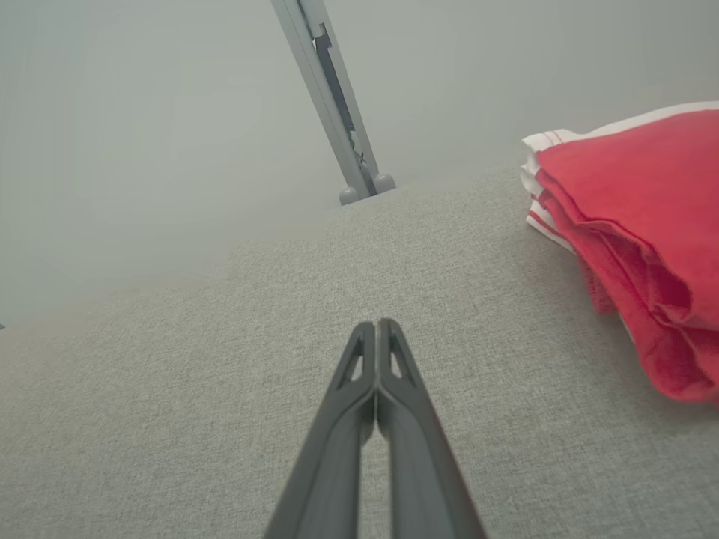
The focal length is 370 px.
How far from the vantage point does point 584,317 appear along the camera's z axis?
0.186 m

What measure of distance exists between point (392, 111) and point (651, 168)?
0.529 meters

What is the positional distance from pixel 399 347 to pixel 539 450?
99 mm

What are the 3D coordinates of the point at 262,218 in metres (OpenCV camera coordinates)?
(-0.193, -0.100, 0.746)

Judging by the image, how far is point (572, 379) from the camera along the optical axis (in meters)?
0.165

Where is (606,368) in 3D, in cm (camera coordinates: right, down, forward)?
(11.1, 4.5, 16.3)

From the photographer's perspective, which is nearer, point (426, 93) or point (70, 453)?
point (70, 453)

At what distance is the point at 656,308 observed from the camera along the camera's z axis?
133 millimetres

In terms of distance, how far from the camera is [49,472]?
23.2cm

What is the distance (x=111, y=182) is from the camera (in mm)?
687

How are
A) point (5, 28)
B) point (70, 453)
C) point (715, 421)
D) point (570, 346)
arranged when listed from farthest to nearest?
point (5, 28) → point (70, 453) → point (570, 346) → point (715, 421)

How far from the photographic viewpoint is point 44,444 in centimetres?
25.5

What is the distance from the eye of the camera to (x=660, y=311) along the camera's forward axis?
13.4 cm

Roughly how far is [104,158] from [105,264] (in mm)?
245

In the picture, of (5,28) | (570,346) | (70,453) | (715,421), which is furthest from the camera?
(5,28)

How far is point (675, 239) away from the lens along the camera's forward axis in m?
0.134

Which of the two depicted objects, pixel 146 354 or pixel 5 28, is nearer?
pixel 146 354

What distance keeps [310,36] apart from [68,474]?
60.3cm

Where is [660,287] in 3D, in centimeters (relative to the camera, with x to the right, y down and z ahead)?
(11.2, 0.7, 13.3)

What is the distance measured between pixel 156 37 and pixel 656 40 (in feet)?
2.626

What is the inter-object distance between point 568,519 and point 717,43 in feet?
2.782

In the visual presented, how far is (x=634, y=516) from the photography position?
0.397 ft

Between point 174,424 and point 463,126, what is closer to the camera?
point 174,424
